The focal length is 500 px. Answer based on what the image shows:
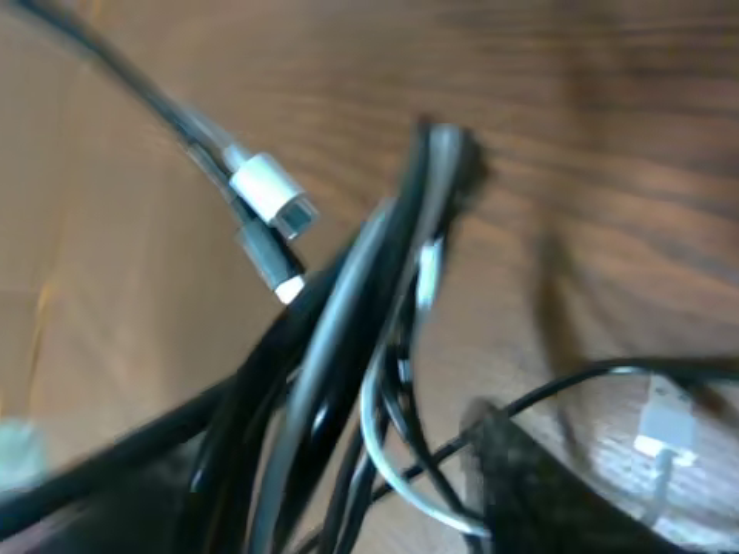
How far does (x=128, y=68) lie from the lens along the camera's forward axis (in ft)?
1.871

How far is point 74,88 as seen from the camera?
2.328 ft

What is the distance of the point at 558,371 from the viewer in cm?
18.9

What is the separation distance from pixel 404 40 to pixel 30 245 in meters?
0.717

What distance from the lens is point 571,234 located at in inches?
7.48

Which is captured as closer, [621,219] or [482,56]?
[621,219]

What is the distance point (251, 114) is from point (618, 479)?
31.4 centimetres

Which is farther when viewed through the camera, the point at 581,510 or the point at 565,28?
the point at 565,28

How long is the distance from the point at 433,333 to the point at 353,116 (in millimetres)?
133

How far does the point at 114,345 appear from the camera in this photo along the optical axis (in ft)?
1.710

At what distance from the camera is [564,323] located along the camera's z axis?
0.189m

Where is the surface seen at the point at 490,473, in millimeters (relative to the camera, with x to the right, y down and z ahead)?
(18, 30, 78)

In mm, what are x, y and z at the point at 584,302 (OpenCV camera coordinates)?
(76, 9, 185)

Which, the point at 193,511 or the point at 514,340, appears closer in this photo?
the point at 193,511

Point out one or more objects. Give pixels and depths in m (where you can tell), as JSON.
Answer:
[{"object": "white plug", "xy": [270, 191]}, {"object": "wooden table", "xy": [644, 183], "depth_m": 0.175}, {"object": "darker plug", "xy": [267, 257]}, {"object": "cables", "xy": [351, 322]}]

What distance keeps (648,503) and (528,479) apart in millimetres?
124

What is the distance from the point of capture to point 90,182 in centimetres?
64.2

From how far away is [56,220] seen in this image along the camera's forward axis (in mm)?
739
